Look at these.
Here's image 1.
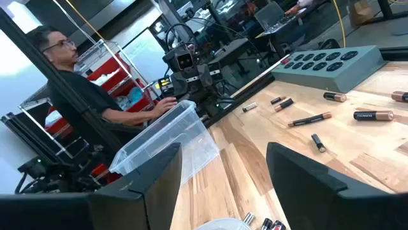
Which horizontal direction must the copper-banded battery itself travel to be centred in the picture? Left.
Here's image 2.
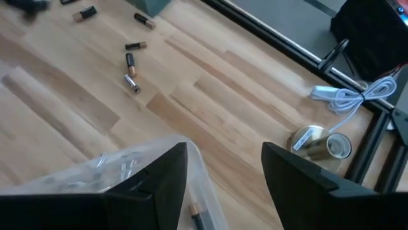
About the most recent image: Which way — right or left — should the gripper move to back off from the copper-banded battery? Right.
